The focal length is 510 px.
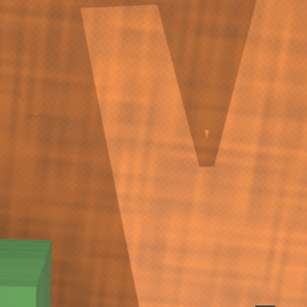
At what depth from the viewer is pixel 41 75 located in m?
0.159

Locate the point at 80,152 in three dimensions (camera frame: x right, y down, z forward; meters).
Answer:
(-0.024, 0.000, 0.164)

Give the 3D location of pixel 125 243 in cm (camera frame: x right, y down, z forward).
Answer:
(-0.9, 3.0, 17.0)

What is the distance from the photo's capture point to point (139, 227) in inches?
6.67

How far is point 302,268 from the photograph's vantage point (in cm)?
17.7

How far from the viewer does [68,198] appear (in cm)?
16.6

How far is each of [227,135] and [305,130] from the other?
0.98 inches

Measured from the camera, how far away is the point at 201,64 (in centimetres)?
16.3

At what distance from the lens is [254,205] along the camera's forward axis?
172 millimetres

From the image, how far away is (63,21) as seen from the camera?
15.7 cm

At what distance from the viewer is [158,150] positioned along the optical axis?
166 millimetres

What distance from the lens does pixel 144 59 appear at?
16.1cm

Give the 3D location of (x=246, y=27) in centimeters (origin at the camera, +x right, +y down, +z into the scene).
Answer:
(2.9, -3.9, 16.3)
